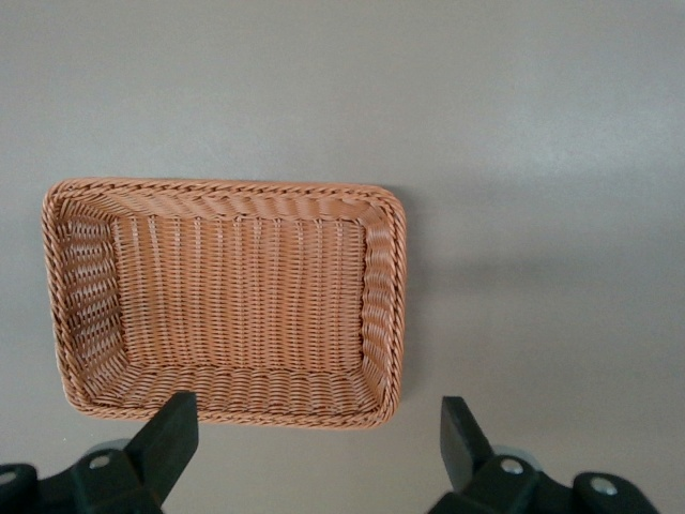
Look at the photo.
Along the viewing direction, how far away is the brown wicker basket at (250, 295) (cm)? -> 45.8 cm.
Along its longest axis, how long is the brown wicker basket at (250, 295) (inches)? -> 13.5 in.
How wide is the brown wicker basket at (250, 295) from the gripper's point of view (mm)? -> 243 mm.
